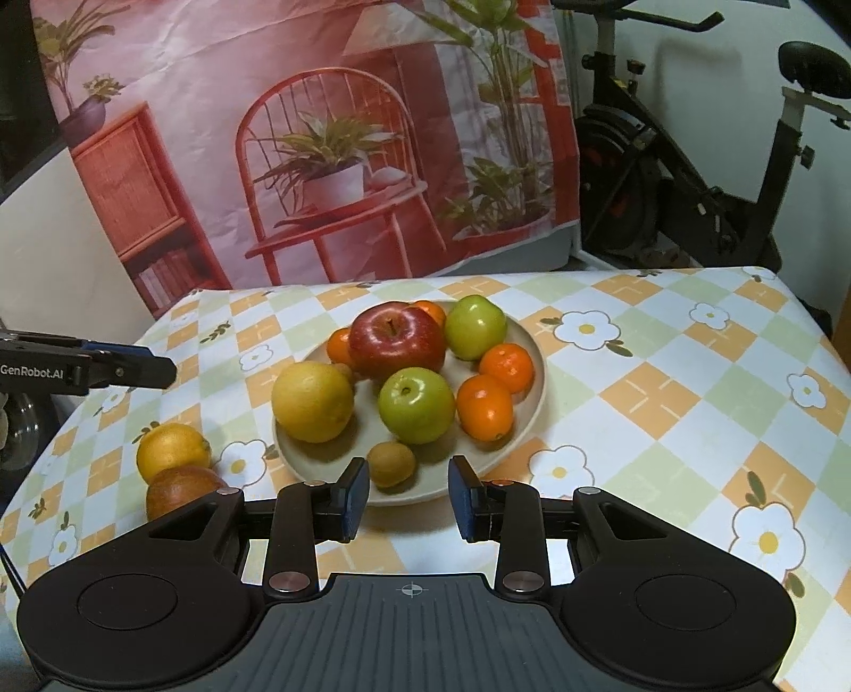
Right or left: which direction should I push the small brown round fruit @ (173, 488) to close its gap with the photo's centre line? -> Right
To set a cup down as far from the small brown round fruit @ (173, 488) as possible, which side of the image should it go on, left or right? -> Right
